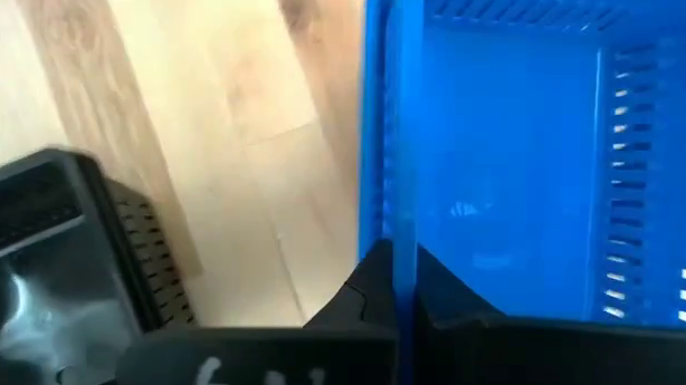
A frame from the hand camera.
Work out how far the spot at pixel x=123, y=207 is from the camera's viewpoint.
Its depth is about 15.7 centimeters.
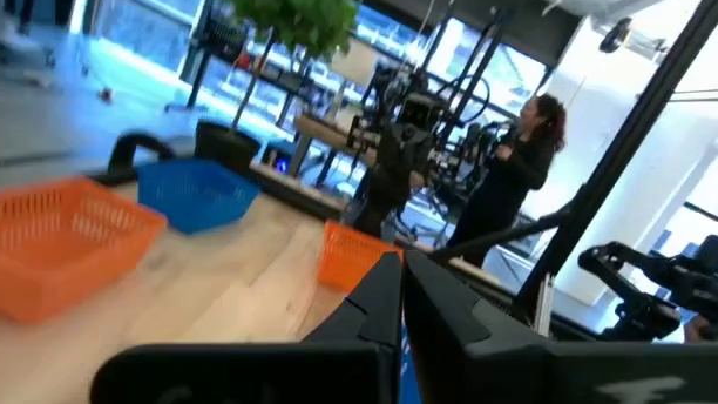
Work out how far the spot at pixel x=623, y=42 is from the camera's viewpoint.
Its depth is about 417.8 centimeters.
